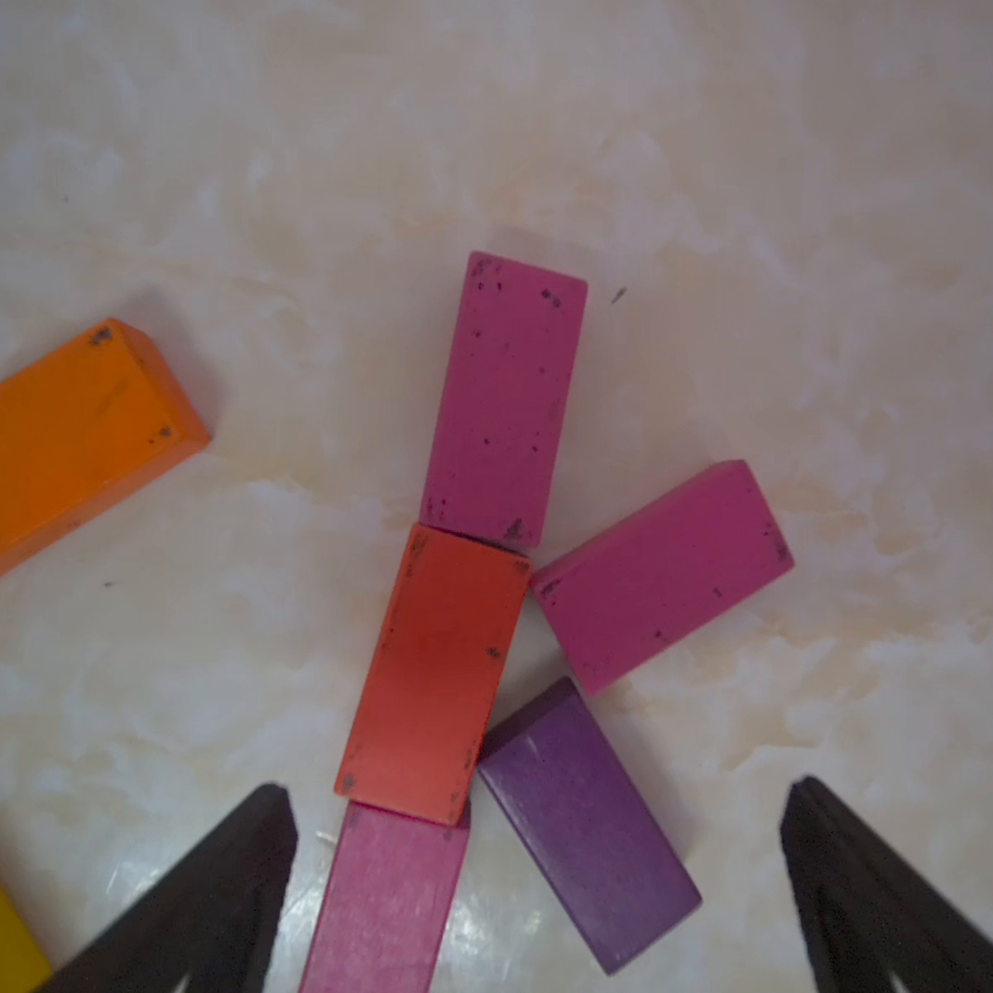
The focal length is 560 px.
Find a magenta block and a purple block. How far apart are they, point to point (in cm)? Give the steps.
Magenta block: pixel (522, 304), depth ≈ 12.9 cm
Purple block: pixel (555, 777), depth ≈ 13.3 cm
Gap in the image plane ≈ 10.4 cm
Depth gap = 13.3 - 12.9 = 0.4 cm
Straight-line distance = √(gap in the image plane² + depth gap²) = √(10.4² + 0.4²) = 10.4 cm
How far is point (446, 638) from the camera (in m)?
0.13
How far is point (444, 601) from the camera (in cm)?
13.0
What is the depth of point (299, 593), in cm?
13.9
